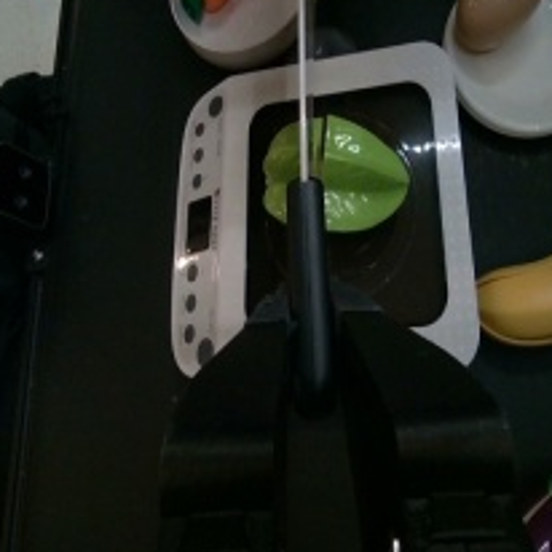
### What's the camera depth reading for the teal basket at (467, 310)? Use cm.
not visible

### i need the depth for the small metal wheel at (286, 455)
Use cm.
not visible

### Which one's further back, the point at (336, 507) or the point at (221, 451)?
the point at (336, 507)

